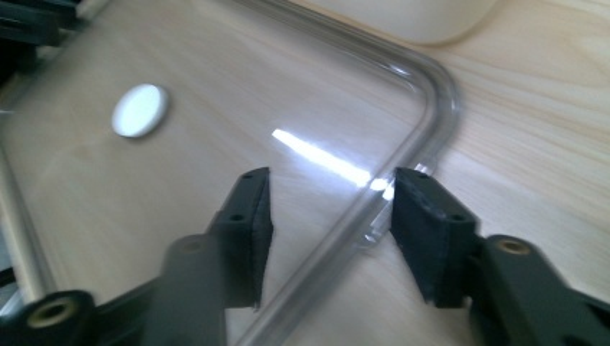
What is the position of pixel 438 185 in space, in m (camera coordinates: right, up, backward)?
(0.036, -0.004, -0.084)

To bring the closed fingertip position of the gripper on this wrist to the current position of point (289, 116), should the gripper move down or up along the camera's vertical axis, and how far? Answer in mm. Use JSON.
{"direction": "up", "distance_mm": 33}

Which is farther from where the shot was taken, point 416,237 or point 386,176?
point 386,176

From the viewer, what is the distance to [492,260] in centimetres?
6.1

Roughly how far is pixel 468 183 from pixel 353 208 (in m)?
0.04

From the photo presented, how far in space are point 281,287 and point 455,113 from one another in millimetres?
96

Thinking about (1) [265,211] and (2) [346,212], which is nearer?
(1) [265,211]

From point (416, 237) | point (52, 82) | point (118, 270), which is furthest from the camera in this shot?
point (52, 82)

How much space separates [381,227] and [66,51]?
0.976 feet

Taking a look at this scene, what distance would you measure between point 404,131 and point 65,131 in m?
0.23

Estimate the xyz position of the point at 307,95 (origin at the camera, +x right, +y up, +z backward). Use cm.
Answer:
(0.1, 3.7, -15.1)

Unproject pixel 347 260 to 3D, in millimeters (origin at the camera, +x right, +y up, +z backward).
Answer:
(16, -33, -117)

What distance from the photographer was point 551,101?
0.11 metres

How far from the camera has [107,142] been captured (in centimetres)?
19.6

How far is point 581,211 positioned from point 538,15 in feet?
0.27

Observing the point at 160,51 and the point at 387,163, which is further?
the point at 160,51

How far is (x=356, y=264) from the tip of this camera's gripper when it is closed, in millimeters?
30

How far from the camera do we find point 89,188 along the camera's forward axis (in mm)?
185

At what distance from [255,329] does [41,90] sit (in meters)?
0.27

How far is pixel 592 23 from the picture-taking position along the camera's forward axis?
4.59 inches

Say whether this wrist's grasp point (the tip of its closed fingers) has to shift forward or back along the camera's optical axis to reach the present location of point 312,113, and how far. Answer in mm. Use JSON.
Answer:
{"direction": "forward", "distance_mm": 34}

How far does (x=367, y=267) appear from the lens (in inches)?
4.47

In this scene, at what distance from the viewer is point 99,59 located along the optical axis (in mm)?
236

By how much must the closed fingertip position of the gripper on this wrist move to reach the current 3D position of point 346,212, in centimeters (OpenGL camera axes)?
(0.8, -1.0, -1.1)

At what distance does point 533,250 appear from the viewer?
6.4 cm

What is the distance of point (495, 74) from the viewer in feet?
0.40

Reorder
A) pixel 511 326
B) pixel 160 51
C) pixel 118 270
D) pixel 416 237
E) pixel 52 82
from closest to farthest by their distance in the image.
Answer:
pixel 511 326, pixel 416 237, pixel 118 270, pixel 160 51, pixel 52 82
